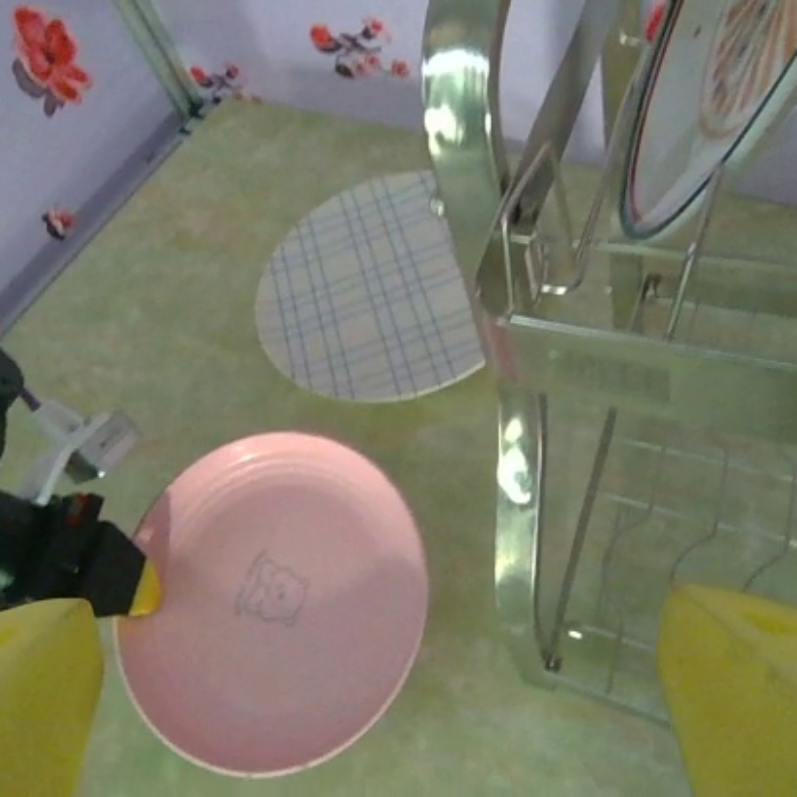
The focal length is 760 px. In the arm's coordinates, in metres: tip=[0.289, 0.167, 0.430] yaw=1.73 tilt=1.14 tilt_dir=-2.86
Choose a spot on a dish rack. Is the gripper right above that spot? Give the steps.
Dish rack: at (474, 96)
Spot straight below the gripper: below the picture
Error right in the picture ≈ 0.022 m
Error up in the picture ≈ 0.138 m
Picture right, in the arm's axes = (cos(yaw), sin(yaw)) = (cos(1.73), sin(1.73)) = (-0.159, 0.987)
Picture up, in the arm's axes = (-sin(yaw), cos(yaw)) = (-0.987, -0.159)
Move = error right · picture right + error up · picture up = 0.022 · (-0.159, 0.987) + 0.138 · (-0.987, -0.159) = (-0.140, 0.000) m
Goal = tip + move = (0.289, 0.167) + (-0.140, 0.000) = (0.149, 0.167) m
Length of the move = √((-0.140)² + 0.000²) = 0.140 m
Lined up (within 0.02 m)? 0.140 ≥ 0.02, so no
